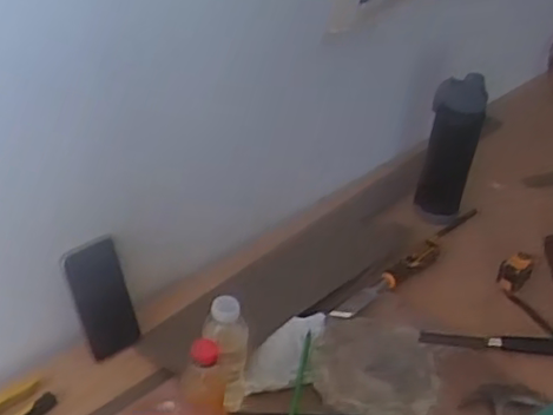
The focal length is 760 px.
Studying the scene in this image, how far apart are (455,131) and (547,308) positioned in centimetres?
31.6

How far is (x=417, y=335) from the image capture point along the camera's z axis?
3.636 ft

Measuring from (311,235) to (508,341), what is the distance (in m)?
0.35

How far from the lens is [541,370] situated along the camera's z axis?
3.611 feet

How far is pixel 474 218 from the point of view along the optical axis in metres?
1.37

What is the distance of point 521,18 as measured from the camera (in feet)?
5.39

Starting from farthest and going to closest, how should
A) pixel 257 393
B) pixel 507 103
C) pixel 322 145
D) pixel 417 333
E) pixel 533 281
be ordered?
pixel 322 145
pixel 507 103
pixel 533 281
pixel 417 333
pixel 257 393

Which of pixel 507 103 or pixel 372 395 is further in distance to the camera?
pixel 507 103

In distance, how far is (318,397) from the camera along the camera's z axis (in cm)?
99.4

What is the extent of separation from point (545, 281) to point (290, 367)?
0.47 m

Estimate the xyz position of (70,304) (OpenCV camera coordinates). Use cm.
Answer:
(-29.9, 14.1, 108.9)

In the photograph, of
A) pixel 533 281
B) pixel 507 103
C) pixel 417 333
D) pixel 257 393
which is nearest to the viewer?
pixel 257 393

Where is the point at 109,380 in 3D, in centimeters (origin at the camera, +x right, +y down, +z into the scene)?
(-22.8, 23.6, 102.4)

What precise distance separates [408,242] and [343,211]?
0.13 metres

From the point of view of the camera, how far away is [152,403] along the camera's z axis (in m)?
1.00

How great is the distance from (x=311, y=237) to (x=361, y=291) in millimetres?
145

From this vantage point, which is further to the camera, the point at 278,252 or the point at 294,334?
the point at 278,252

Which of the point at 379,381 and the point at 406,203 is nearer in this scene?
the point at 379,381

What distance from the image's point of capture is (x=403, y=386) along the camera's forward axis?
1040 mm

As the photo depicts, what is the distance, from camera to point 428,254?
1237 millimetres

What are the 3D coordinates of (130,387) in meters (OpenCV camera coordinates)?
(-0.198, 0.243, 1.016)

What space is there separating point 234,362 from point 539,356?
47.0 centimetres

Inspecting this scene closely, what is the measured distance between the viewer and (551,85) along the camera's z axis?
1.64 m
